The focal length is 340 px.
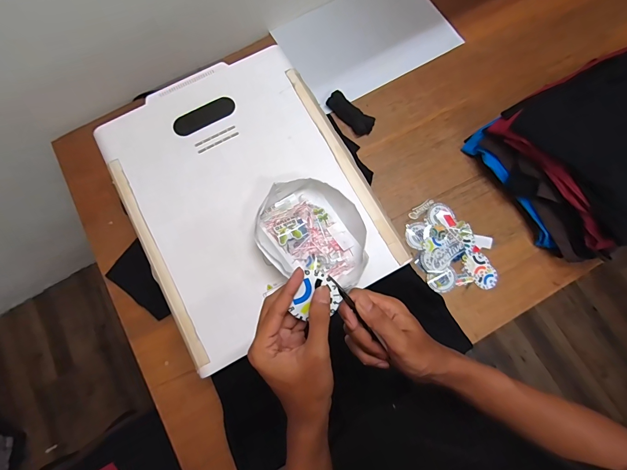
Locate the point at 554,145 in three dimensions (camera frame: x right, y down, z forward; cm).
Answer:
(45.1, -16.8, 63.1)

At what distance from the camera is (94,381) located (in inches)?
54.89

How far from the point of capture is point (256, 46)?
2.934 feet

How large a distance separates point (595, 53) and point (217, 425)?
1300 millimetres

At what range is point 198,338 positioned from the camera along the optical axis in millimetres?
551

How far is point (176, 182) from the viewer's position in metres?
0.613

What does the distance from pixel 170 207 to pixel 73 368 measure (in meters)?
1.303

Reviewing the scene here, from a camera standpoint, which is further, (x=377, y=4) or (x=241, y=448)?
(x=377, y=4)

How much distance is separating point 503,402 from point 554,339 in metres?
1.373

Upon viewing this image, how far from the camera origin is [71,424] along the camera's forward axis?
1368 millimetres

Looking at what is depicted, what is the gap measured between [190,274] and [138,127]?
0.302 metres

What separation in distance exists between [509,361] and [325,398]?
4.712ft

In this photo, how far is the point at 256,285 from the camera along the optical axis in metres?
0.569

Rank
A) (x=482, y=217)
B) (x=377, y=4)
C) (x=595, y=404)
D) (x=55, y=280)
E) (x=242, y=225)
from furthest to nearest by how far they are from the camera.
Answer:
(x=55, y=280), (x=595, y=404), (x=377, y=4), (x=482, y=217), (x=242, y=225)

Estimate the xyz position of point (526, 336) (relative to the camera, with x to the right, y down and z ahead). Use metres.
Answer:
(0.904, 0.433, 1.431)

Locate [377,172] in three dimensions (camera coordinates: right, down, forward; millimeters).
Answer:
(149, -147, 788)

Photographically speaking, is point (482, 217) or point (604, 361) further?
point (604, 361)

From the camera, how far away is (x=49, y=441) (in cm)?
136.2

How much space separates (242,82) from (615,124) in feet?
2.348

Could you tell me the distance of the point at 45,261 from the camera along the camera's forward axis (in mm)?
1664

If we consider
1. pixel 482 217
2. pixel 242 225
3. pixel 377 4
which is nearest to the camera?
pixel 242 225

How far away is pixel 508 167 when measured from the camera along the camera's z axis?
28.25 inches
